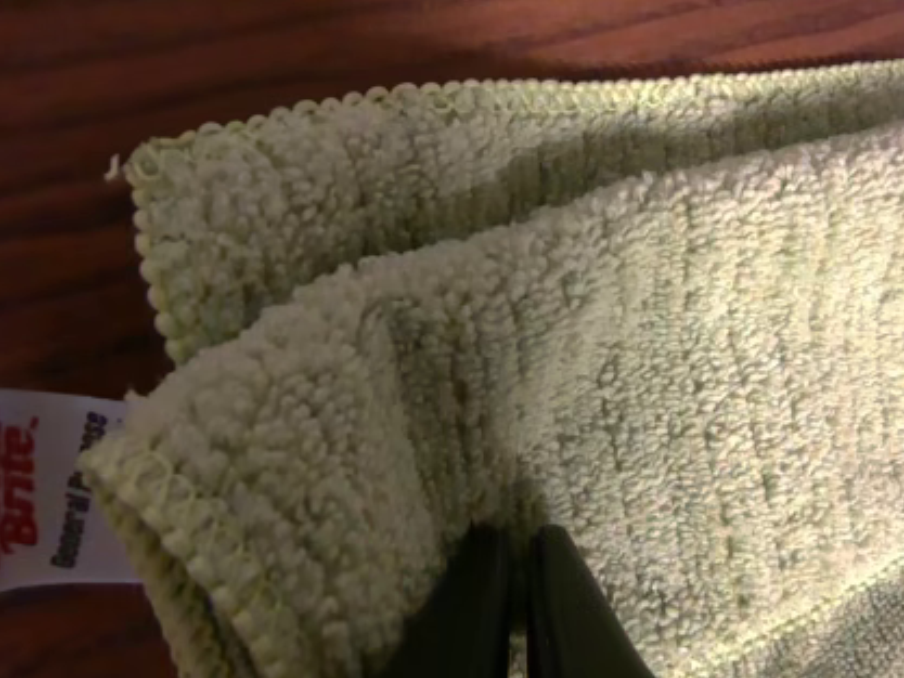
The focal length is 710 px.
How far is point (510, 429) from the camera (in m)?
0.089
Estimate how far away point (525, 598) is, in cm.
8.5
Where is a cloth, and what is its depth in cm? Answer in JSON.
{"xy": [751, 321], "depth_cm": 10.7}
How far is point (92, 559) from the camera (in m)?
0.078
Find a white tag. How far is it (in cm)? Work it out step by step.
Location: (27, 536)
Edge pixels: (34, 393), (34, 583)
Apparent size = 583 - 393 = 190 px
Physical size ~ 2.1 cm
Distance from the camera = focal length * physical size / apparent size = 710 * 2.1 / 190 = 7.8 cm
